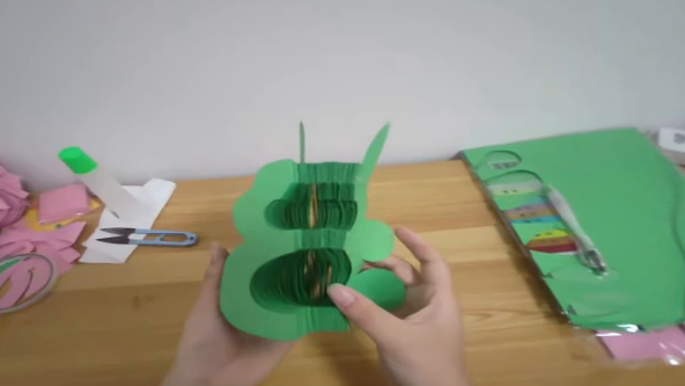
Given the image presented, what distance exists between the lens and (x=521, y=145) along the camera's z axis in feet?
1.64

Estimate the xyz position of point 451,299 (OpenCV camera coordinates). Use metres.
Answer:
(0.065, 0.087, 0.232)

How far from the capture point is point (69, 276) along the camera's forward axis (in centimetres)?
35.1

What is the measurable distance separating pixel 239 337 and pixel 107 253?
25.5 cm

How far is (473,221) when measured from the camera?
1.419 ft

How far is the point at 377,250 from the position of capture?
0.26 m

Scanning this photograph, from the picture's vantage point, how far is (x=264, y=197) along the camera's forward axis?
8.14 inches

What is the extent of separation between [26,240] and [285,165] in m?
0.38

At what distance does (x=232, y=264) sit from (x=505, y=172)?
385mm

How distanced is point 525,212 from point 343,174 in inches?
11.40

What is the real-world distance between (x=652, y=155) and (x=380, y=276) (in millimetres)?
413

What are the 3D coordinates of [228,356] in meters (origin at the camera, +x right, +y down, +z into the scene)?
(-0.067, 0.127, 0.204)

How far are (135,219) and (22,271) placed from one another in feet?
0.44

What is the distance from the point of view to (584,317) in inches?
13.39

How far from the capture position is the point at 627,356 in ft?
1.08

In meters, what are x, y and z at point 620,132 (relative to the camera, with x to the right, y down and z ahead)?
(0.336, -0.097, 0.497)

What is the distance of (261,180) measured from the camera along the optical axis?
0.21 meters

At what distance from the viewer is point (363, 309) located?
0.21m
